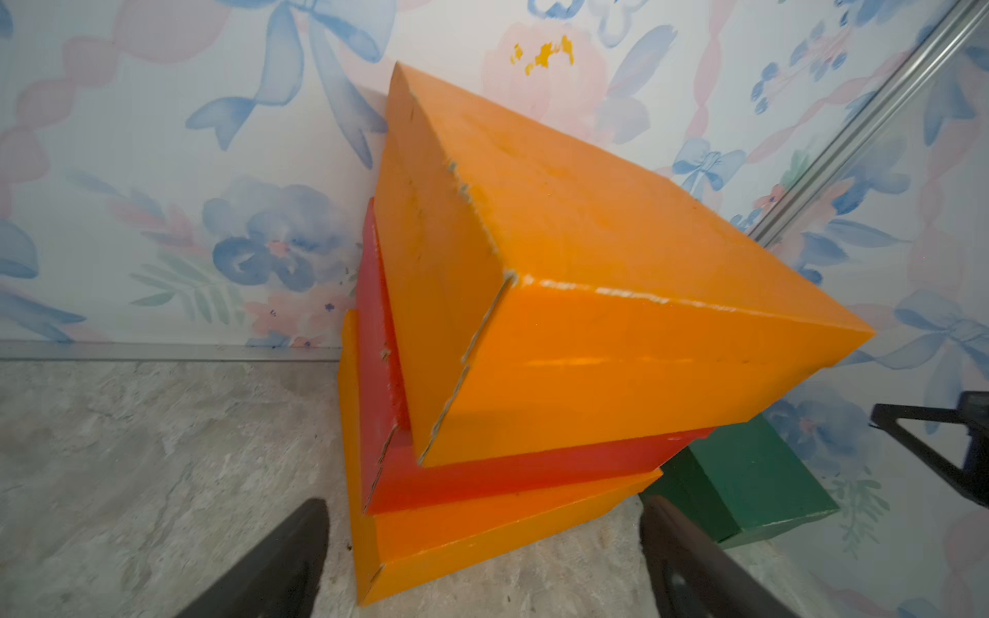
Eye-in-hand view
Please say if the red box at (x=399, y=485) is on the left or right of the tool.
Left.
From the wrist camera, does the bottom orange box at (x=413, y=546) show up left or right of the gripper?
Left.
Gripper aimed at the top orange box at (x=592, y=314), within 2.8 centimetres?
No.
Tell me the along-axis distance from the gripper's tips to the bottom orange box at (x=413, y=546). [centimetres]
9.6 centimetres.
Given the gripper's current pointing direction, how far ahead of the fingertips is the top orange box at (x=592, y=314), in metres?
0.053 metres.
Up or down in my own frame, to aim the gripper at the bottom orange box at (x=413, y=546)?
Down.
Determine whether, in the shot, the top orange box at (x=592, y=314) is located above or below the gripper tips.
Above.
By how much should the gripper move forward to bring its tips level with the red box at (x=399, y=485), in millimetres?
99 millimetres.
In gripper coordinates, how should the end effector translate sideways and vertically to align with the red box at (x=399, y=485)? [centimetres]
6.0 centimetres left and 11.5 centimetres down.
